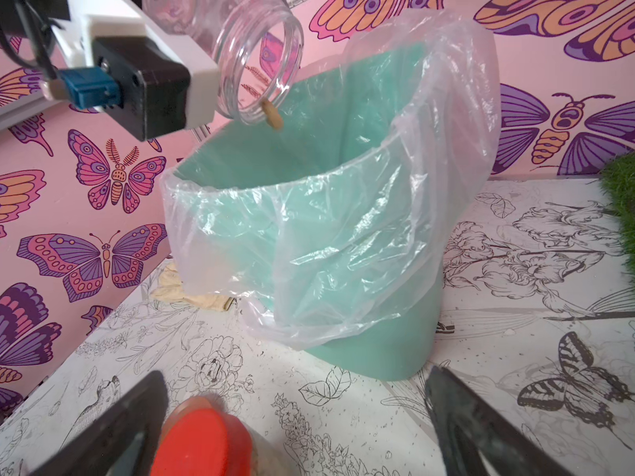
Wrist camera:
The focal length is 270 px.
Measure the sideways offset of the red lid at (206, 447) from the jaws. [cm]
6.4 centimeters left
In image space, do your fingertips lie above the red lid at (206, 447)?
yes
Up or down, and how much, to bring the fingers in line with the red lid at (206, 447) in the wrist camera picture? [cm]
12.3 centimeters down
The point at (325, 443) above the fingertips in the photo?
no
